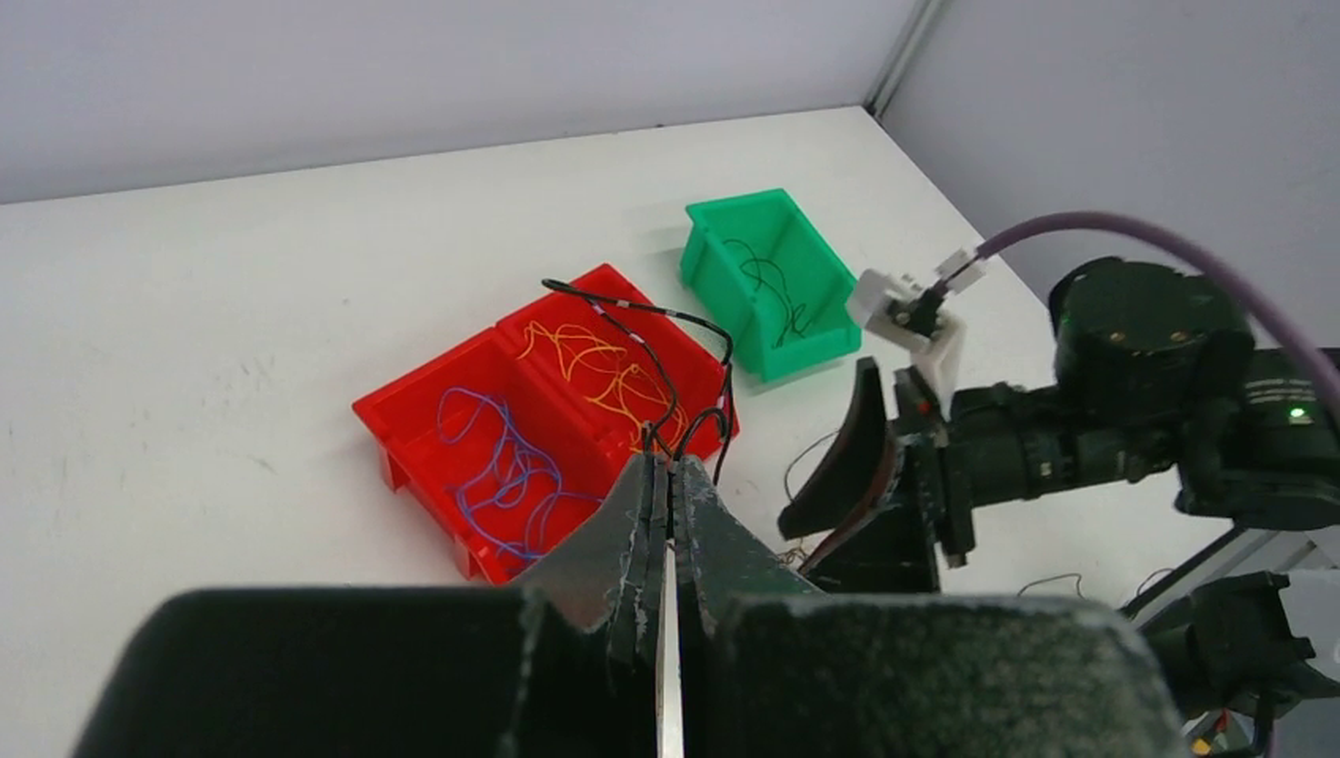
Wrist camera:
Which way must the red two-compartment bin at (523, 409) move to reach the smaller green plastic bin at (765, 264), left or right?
Right

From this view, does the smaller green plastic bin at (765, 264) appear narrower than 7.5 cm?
No

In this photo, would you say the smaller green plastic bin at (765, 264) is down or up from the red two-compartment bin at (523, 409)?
Up

